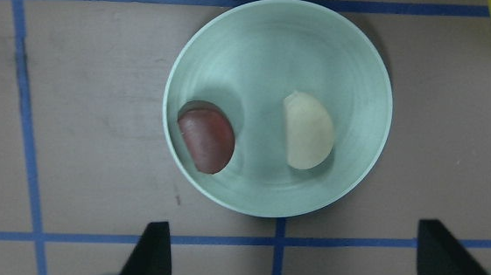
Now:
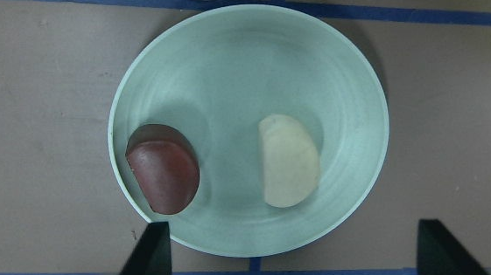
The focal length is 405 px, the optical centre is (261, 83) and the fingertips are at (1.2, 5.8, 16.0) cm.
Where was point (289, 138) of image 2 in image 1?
[308, 107]
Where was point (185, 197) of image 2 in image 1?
[223, 159]
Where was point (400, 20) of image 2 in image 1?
[400, 13]
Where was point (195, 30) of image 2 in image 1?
[232, 22]
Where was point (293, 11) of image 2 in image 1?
[310, 4]
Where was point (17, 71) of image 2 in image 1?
[92, 58]
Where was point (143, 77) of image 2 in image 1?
[190, 61]
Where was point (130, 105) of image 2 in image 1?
[180, 84]
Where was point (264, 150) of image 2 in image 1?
[287, 118]
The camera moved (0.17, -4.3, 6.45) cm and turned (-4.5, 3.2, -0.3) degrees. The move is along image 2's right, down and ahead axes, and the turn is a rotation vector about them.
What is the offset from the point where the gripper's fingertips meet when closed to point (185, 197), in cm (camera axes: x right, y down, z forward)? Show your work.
Match in image 1: (223, 159)
Lens distortion: small
With the camera's turn undone = (223, 159) rotated by (4.5, -3.2, 0.3) degrees = (200, 127)
Shift in y = 127 - 197 = -70 px
Pixels from centre = 127 - 83 = 44 px
Depth = (focal length × move down - pixels from centre × move ahead) / shift = (405 × (-4.3) - 44 × 6.45) / (-70) = (-1741.5 - 283.8) / (-70) = -2025.3 / (-70) = 28.9 cm
Right of the camera = (x - centre x) × depth / focal length = (185 - 261) × 28.9 / 405 = -5.4 cm
Down from the camera = (y - centre y) × depth / focal length = (197 - 83) × 28.9 / 405 = 8.1 cm
Offset = (right, down, depth) - fingertips = (-5.4, 8.1, 28.9) - (1.2, 5.8, 16.0) = (-6.6, 2.3, 12.9) cm
Between the fingers? no
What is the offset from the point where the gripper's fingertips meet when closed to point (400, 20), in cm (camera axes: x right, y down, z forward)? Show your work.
Match in image 1: (400, 13)
Lens distortion: small
With the camera's turn undone = (400, 13) rotated by (4.5, -3.2, 0.3) degrees = (378, -18)
Shift in y = -18 - 20 = -38 px
Pixels from centre = -18 - 83 = -101 px
Depth = (focal length × move down - pixels from centre × move ahead) / shift = (405 × (-4.3) - (-101) × 6.45) / (-38) = (-1741.5 - (-651.45)) / (-38) = -1090.05 / (-38) = 28.7 cm
Right of the camera = (x - centre x) × depth / focal length = (400 - 261) × 28.7 / 405 = 9.9 cm
Down from the camera = (y - centre y) × depth / focal length = (20 - 83) × 28.7 / 405 = -4.5 cm
Offset = (right, down, depth) - fingertips = (9.9, -4.5, 28.7) - (1.2, 5.8, 16.0) = (8.7, -10.3, 12.7) cm
Between the fingers? no
